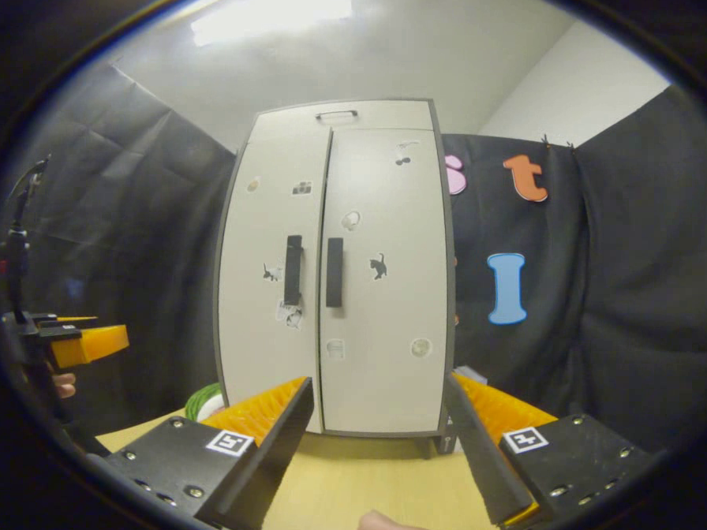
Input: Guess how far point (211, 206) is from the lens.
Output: Around 46.0 inches.
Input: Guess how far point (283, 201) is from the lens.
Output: Around 22.2 inches.
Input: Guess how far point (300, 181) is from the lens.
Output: Around 22.2 inches.
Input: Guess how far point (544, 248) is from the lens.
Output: Around 33.3 inches.
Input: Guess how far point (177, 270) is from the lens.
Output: Around 39.5 inches.
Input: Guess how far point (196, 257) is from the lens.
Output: Around 44.4 inches.
